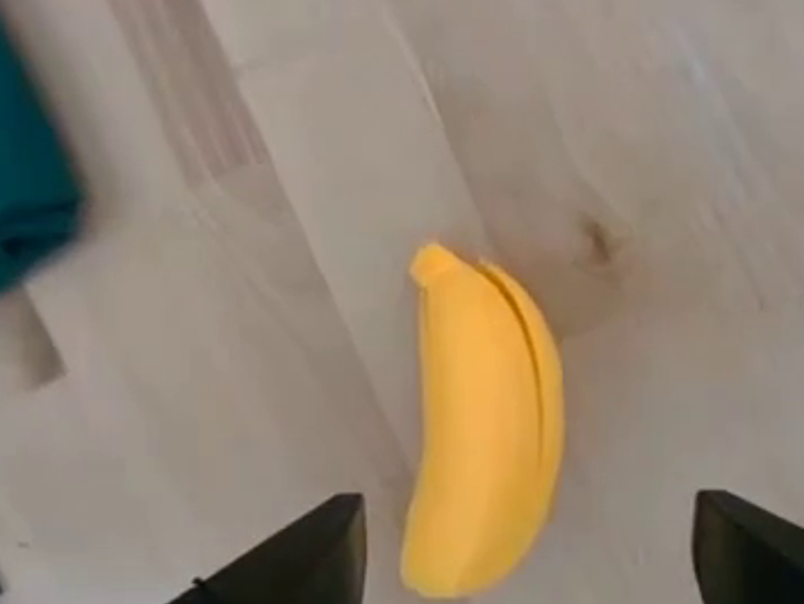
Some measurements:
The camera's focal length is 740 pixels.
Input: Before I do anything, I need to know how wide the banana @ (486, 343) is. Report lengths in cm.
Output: 3.6 cm.
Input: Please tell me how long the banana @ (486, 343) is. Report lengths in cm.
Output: 8.6 cm.
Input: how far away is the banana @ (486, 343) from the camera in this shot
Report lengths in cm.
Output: 17.7 cm.
